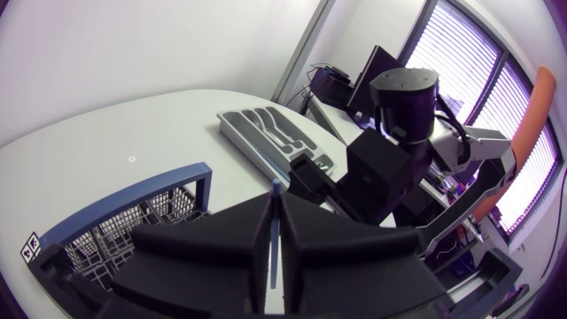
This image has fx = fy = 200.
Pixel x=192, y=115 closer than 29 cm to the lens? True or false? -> false
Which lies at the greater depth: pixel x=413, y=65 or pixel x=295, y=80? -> The farther one is pixel x=413, y=65.
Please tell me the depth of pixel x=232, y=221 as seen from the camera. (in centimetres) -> Maybe 5.8 cm.
